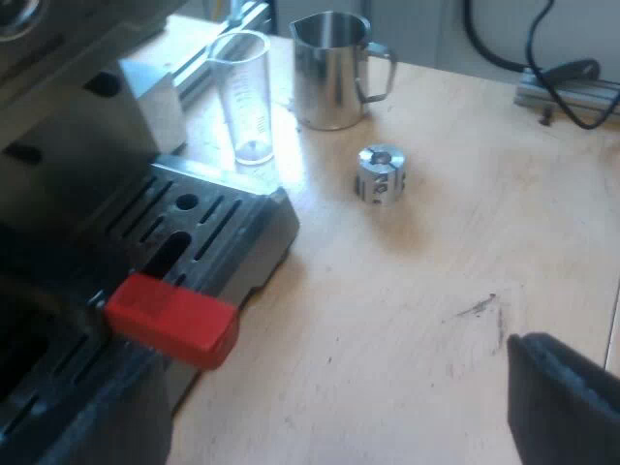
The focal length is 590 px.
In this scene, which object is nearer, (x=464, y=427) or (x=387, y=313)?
(x=464, y=427)

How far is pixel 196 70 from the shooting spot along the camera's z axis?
0.640 meters

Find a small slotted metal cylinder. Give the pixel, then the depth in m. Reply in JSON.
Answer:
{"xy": [380, 174], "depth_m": 0.502}

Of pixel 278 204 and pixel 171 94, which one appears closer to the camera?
pixel 278 204

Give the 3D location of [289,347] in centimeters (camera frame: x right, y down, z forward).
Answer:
(-2.1, 7.4, 43.2)

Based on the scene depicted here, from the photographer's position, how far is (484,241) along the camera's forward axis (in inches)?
19.36

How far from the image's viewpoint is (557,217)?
507 mm

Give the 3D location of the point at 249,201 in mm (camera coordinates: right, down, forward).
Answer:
(-53, -36, 455)

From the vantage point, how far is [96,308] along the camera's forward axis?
0.218 metres

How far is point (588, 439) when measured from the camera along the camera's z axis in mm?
87

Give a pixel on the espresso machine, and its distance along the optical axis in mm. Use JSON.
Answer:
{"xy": [194, 232], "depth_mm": 435}

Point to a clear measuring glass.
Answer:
[247, 97]

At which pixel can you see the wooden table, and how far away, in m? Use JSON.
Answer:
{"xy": [436, 291], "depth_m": 0.459}

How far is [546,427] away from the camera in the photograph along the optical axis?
102 mm

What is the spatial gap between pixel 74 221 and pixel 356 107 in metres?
0.297

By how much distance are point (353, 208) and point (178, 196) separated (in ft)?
0.507

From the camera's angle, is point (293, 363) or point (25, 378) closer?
point (25, 378)

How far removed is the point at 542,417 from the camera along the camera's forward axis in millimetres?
103

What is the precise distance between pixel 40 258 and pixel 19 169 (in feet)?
0.572

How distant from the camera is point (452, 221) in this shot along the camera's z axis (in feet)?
1.671

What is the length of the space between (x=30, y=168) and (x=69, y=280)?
19.7 centimetres
